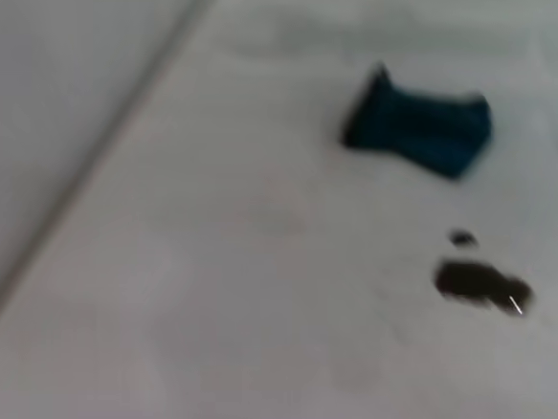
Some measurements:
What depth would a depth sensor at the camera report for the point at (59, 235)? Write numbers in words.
forty-six centimetres
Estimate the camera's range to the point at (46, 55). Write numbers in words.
forty-three centimetres
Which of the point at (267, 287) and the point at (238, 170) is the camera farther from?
the point at (238, 170)
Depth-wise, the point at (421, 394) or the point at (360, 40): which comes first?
the point at (421, 394)
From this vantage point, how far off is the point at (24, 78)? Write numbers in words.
forty-one centimetres
